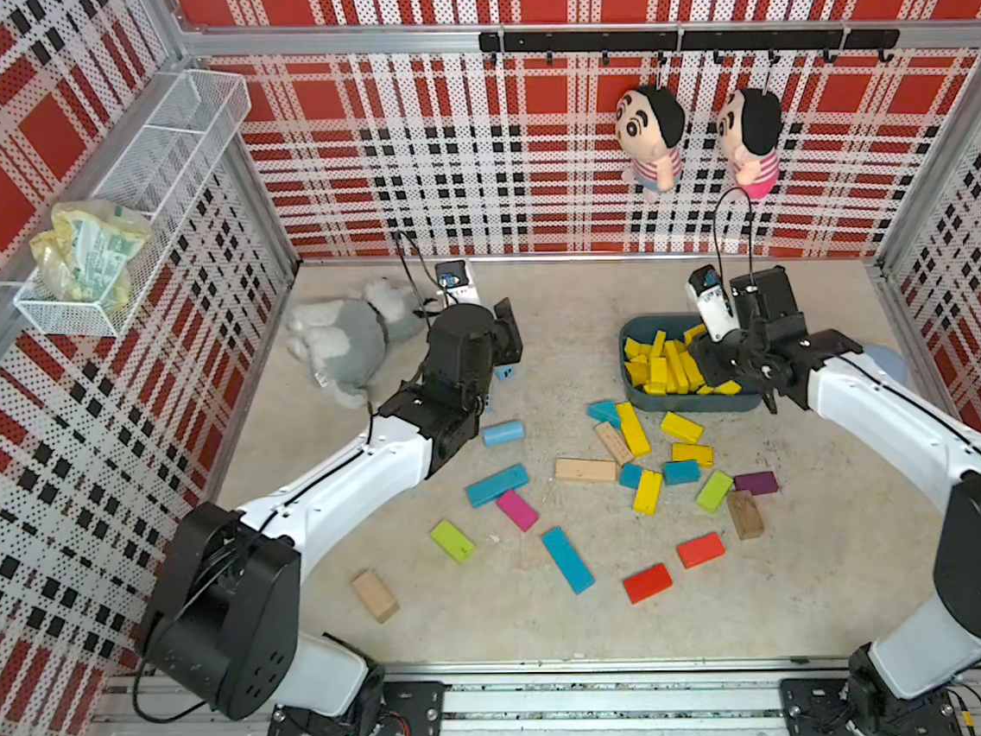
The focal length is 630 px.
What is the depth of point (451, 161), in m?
1.120
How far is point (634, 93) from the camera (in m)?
0.961
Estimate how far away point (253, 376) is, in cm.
112.4
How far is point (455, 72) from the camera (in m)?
0.978
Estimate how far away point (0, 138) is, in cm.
64.0
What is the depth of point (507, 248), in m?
1.287
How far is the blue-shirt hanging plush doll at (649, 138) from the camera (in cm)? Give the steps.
Edge pixels: (649, 84), (649, 191)
Actual size ≈ 16.3 cm
Size in the image = 191 - 84 = 107 px
Distance from the camera = focal length · actual size / size in the image = 630 · 16.3 / 107 = 96.0 cm
